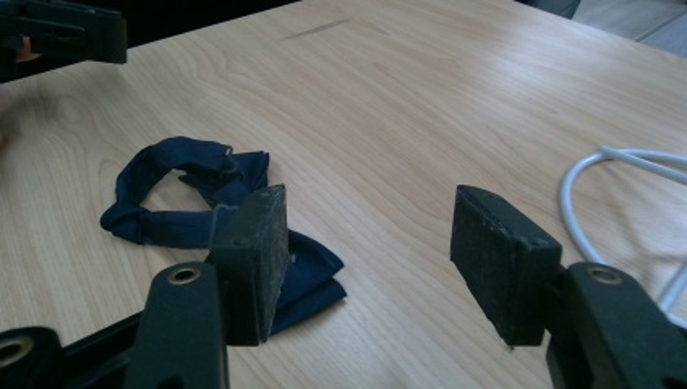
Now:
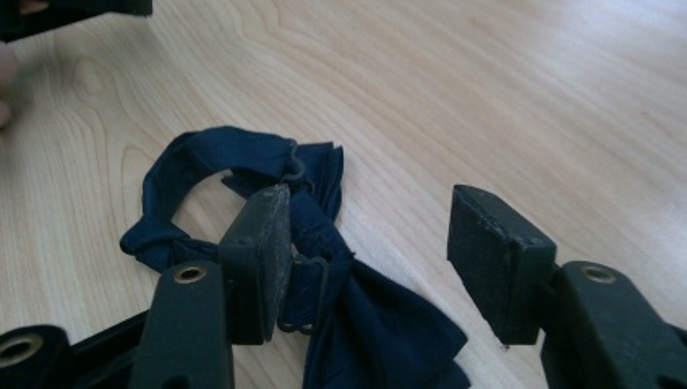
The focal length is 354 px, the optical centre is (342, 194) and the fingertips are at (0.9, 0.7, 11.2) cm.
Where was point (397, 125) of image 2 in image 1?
[313, 139]
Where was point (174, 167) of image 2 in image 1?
[140, 170]
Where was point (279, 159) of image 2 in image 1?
[219, 159]
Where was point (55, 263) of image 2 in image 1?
[47, 242]
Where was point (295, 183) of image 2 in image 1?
[231, 175]
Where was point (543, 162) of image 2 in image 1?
[415, 160]
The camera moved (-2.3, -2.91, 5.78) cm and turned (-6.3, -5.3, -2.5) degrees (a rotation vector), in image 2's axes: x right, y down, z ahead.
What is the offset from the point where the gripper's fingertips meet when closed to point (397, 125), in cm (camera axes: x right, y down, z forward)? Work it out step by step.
Same point in image 1: (313, 139)
Lens distortion: small
Without the rotation = (313, 139) rotated by (6.3, 5.3, 2.5) degrees = (349, 98)
Shift in x = 349 - 397 = -48 px
Pixels from centre = 349 - 342 = 7 px
Depth = (focal length * move right - pixels from centre * move ahead) / shift = (354 * (-2.3) - 7 * 5.78) / (-48) = (-814.2 - 40.46) / (-48) = -854.66 / (-48) = 17.8 cm
Right of the camera = (x - centre x) * depth / focal length = (397 - 342) * 17.8 / 354 = 2.8 cm
Down from the camera = (y - centre y) * depth / focal length = (125 - 194) * 17.8 / 354 = -3.5 cm
From the fingertips = (right, down, depth) - fingertips = (2.8, -3.5, 17.8) - (0.9, 0.7, 11.2) = (1.9, -4.2, 6.6) cm
Would closing now pinch that exact spot? no
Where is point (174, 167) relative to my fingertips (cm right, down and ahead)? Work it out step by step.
Same point in image 1: (140, 170)
Lens distortion: small
Without the rotation = (140, 170) rotated by (6.3, 5.3, 2.5) degrees = (181, 125)
Shift in y = 125 - 167 = -42 px
Pixels from centre = 125 - 194 = -69 px
Depth = (focal length * move down - pixels from centre * move ahead) / shift = (354 * (-2.91) - (-69) * 5.78) / (-42) = (-1030.14 - (-398.82)) / (-42) = -631.32 / (-42) = 15.0 cm
Right of the camera = (x - centre x) * depth / focal length = (174 - 342) * 15.0 / 354 = -7.1 cm
Down from the camera = (y - centre y) * depth / focal length = (167 - 194) * 15.0 / 354 = -1.1 cm
From the fingertips = (right, down, depth) - fingertips = (-7.1, -1.1, 15.0) - (0.9, 0.7, 11.2) = (-8.0, -1.8, 3.8) cm
Would closing now pinch that exact spot? no
